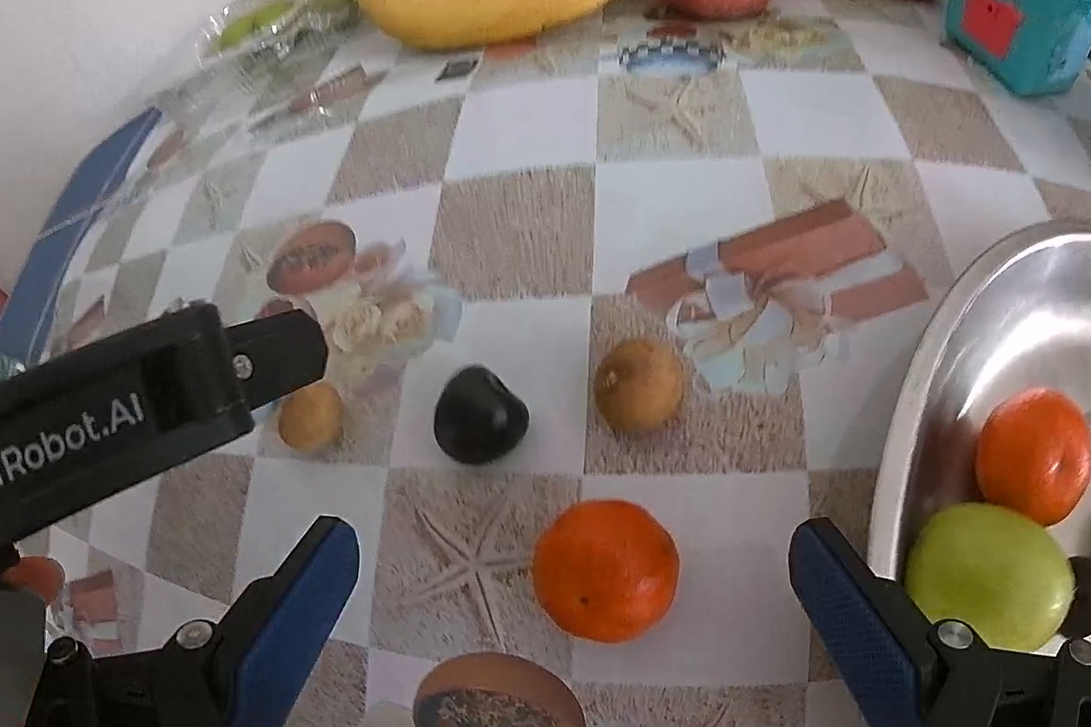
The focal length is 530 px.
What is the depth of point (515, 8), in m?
0.23
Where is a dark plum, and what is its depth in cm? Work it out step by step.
Pixel: (480, 416)
Opposite edges: (444, 386), (509, 454)
Size in pixels = sqrt((509 - 444)**2 + (454 - 386)**2) = 94 px
Physical size ~ 2.7 cm
Distance = focal length * physical size / size in pixels = 530 * 2.7 / 94 = 15.2 cm
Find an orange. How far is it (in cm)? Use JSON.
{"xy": [605, 571], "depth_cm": 11.5}
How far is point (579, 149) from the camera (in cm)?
20.6
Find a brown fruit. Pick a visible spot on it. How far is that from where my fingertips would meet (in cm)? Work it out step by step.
Where the fingertips would meet: at (574, 519), depth ~ 12.9 cm
Brown fruit: at (640, 385), depth ~ 13.9 cm
Ahead = object depth - fingertip depth = 13.9 - 12.9 = 1.0 cm
Right of the fingertips ~ 1.7 cm
Down from the fingertips ~ -3.3 cm
Straight-line distance = sqrt(ahead**2 + right**2 + down**2) = sqrt(1.0**2 + 1.7**2 + (-3.3)**2) = 3.8 cm
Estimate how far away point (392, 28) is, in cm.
25.6
